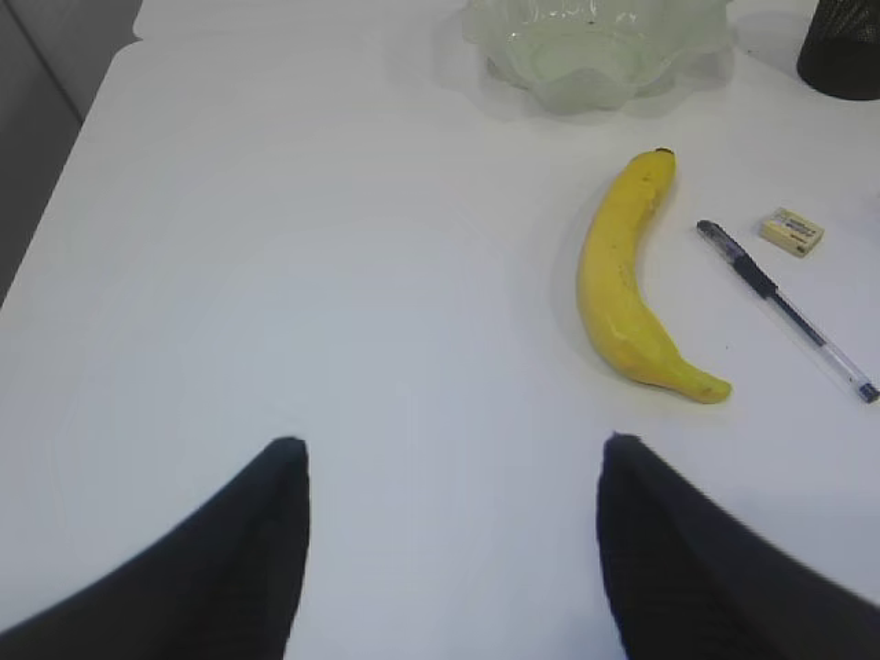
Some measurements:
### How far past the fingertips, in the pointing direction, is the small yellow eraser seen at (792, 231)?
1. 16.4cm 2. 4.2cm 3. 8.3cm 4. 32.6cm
4. 32.6cm

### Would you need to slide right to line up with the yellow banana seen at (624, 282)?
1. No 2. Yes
2. Yes

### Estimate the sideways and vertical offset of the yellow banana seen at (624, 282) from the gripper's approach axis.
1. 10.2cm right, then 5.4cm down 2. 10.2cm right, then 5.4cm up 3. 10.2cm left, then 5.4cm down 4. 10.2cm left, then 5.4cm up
1. 10.2cm right, then 5.4cm down

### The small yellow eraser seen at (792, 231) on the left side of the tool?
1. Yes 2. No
2. No

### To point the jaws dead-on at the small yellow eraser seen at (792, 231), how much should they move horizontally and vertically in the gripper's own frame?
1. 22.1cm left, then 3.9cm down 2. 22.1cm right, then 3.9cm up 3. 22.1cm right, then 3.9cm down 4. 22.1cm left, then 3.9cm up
3. 22.1cm right, then 3.9cm down

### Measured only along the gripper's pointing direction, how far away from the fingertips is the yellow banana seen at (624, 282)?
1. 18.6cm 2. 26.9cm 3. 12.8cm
2. 26.9cm

